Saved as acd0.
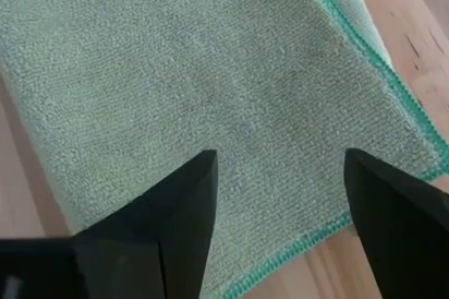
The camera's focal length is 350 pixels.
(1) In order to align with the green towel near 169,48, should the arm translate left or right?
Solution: Left.
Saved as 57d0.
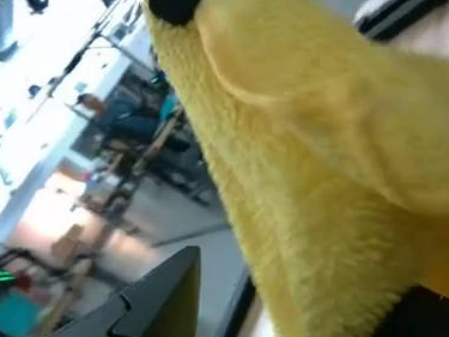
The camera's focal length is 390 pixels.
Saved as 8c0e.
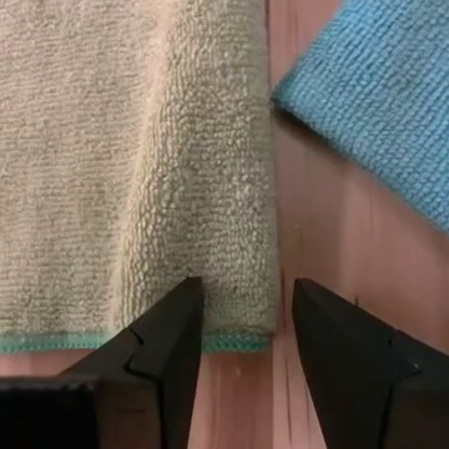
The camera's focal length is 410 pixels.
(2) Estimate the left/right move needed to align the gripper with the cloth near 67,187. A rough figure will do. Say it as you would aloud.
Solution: Six centimetres left.
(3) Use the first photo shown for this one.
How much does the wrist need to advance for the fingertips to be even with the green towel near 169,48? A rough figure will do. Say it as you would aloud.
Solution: Nine centimetres.
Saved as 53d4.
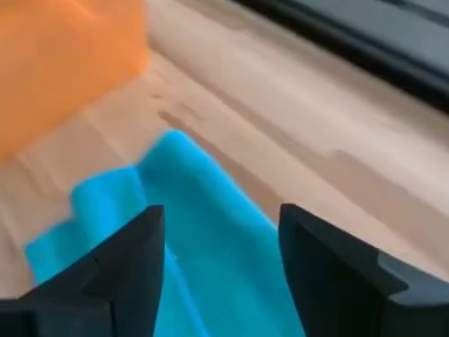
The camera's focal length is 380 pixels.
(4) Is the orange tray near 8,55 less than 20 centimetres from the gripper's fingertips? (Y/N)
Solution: N.
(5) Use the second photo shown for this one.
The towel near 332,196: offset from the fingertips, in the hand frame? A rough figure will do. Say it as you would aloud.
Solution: One centimetre right, three centimetres up and two centimetres back.
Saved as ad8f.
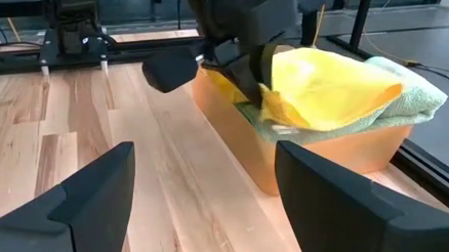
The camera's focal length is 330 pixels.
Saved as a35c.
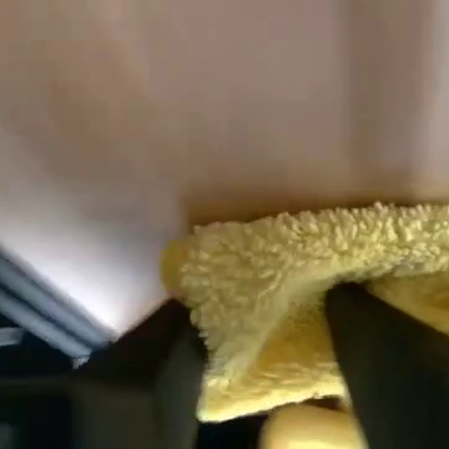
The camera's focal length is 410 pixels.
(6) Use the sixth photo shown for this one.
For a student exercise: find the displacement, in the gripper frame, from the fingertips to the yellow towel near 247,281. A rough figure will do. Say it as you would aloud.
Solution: One centimetre left, one centimetre up and two centimetres back.
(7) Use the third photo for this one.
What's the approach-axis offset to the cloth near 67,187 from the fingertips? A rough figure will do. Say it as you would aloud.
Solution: Three centimetres.
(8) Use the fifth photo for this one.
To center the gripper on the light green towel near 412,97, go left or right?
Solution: Right.
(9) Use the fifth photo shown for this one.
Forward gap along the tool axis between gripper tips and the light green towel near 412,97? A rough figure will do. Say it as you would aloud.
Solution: Twenty-one centimetres.
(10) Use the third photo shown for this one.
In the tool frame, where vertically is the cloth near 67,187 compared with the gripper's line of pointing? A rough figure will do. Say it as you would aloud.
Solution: Two centimetres up.
